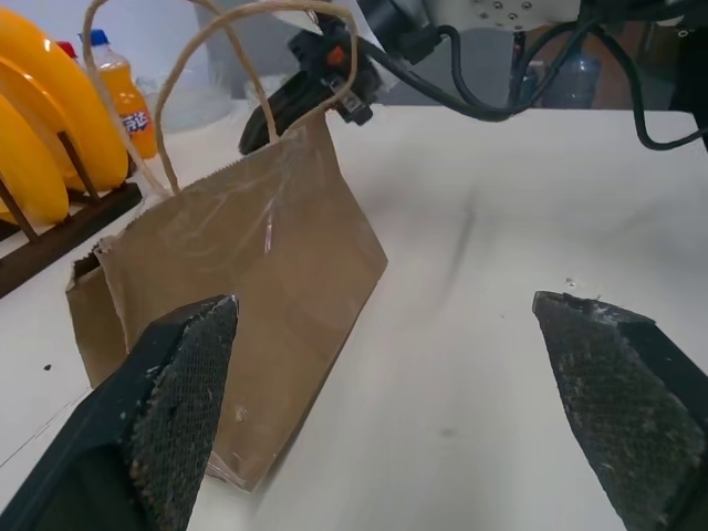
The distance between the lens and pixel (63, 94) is 0.377 m.
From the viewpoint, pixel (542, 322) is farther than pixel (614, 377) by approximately 0.027 m.
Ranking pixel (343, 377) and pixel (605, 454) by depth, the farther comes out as pixel (343, 377).
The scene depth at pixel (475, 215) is 0.387 m.
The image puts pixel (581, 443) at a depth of 0.083 m.
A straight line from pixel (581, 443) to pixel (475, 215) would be 0.321 m long.
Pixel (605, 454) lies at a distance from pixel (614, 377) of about 0.015 m.
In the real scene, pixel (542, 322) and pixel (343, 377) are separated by 0.178 m, point to point.
